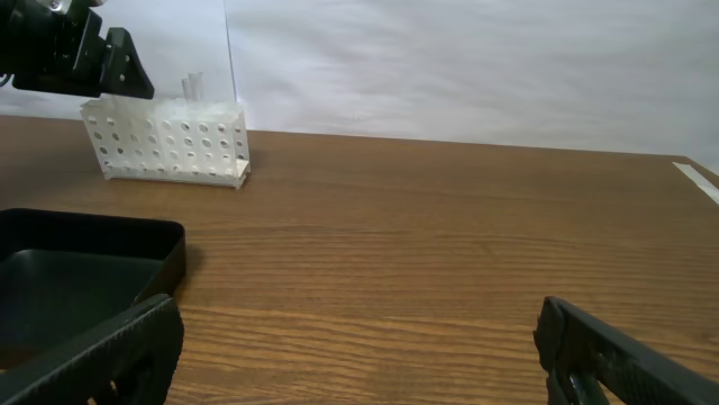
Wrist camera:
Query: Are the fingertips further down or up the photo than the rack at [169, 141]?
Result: down
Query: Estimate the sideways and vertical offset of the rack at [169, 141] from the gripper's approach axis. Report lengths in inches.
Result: left by 9.2 inches; down by 2.6 inches
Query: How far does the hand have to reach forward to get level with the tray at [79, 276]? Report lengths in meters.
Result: approximately 0.177 meters
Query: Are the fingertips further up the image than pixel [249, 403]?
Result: yes
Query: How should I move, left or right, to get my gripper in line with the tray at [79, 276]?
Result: left
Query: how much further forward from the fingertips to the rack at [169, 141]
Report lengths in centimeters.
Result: approximately 34.6 centimeters
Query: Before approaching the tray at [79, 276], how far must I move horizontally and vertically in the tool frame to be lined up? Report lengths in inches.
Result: left by 9.8 inches; down by 5.3 inches
